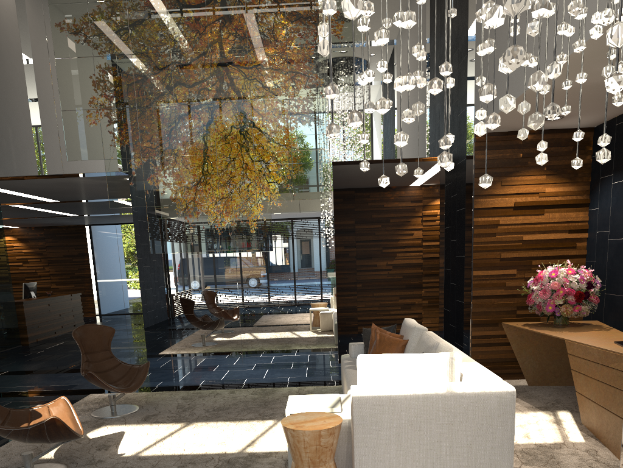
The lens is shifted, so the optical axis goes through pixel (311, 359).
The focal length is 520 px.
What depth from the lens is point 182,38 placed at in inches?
238

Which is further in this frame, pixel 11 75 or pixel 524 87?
pixel 11 75

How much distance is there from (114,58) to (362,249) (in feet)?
17.8

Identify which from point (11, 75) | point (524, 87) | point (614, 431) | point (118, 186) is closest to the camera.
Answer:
point (524, 87)

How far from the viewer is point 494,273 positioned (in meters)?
6.02

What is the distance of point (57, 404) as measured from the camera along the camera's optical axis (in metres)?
4.15

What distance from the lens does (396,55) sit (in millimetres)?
6870

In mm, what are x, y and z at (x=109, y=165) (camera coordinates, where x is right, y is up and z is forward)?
(-2439, 2344, 6324)

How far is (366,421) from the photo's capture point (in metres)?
3.34

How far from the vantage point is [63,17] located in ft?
19.8

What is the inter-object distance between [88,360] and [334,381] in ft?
9.35

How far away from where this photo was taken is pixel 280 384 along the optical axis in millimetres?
6563

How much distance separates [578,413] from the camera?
4.90m

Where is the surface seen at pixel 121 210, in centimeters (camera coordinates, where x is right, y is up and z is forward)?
(-447, 351, 1233)

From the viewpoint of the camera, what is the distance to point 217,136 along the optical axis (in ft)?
20.5

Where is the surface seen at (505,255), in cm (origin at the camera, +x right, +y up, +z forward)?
(221, 119, 598)

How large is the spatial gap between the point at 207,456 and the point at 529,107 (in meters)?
3.26

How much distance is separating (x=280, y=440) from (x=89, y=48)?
5.12 metres

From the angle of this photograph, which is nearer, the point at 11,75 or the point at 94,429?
the point at 94,429

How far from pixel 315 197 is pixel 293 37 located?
1774 mm

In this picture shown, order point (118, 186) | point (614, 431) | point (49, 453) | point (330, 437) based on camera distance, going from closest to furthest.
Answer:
point (330, 437) → point (614, 431) → point (49, 453) → point (118, 186)

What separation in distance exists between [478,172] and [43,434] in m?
5.04

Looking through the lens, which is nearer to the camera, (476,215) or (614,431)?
(614,431)
